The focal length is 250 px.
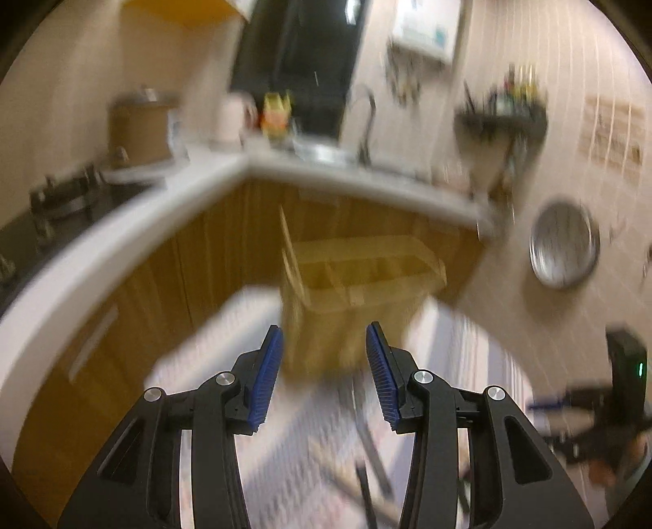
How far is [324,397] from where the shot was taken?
0.28m

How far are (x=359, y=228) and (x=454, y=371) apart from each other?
67.7 centimetres

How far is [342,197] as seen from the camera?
86.2cm

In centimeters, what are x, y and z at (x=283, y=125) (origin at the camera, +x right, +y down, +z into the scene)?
(-23.9, -80.9, 123.0)

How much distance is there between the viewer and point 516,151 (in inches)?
25.89

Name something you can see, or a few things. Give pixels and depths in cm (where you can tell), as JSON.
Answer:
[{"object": "tan utensil caddy", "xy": [366, 269], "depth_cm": 30.6}, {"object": "single chopstick", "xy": [290, 252]}]

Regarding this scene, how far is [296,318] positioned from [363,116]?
132.1 centimetres

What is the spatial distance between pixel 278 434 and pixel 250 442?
0.03 meters

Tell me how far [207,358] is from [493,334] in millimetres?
1000

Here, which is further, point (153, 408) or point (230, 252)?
point (230, 252)

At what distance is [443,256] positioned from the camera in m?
0.99

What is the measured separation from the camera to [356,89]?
1100 millimetres

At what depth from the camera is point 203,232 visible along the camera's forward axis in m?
0.59

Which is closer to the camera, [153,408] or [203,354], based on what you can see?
[153,408]

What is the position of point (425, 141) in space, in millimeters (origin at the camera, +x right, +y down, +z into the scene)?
(573, -738, 1229)

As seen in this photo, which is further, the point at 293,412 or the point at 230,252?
the point at 230,252

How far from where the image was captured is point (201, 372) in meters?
0.26

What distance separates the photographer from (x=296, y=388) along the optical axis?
27.9 cm
